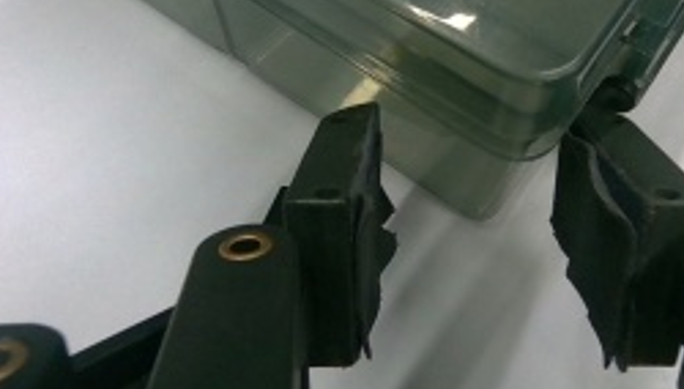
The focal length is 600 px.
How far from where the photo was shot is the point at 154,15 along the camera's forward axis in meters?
0.14

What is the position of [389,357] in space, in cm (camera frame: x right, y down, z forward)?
(0.9, 2.9, 10.5)

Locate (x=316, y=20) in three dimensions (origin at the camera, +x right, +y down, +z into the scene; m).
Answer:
(-0.004, -0.028, 0.096)

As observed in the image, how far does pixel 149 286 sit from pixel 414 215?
5.1cm

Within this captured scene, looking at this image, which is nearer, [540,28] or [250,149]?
[540,28]

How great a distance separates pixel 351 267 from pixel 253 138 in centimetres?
5.8

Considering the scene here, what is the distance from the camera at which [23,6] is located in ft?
0.48

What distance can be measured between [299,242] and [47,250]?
64 mm

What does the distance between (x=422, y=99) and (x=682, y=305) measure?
0.05m

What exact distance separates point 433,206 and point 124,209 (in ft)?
0.20

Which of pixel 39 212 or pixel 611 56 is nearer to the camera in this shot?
pixel 611 56

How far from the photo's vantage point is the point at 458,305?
4.28 inches

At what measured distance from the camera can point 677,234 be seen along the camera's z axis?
0.07 metres

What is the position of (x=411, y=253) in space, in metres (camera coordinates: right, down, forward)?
(0.014, 0.011, 0.114)

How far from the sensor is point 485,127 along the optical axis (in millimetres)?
85

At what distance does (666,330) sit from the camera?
7.3 cm

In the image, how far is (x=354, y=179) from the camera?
7.8cm

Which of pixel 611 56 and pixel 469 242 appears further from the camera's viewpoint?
pixel 469 242

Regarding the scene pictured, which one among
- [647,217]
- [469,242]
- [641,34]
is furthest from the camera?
[469,242]

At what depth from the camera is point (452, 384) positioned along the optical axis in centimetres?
10.2

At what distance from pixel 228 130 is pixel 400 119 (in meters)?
0.05

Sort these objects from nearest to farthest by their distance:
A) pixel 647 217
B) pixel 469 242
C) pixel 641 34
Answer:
pixel 647 217, pixel 641 34, pixel 469 242

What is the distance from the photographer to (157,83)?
0.440ft
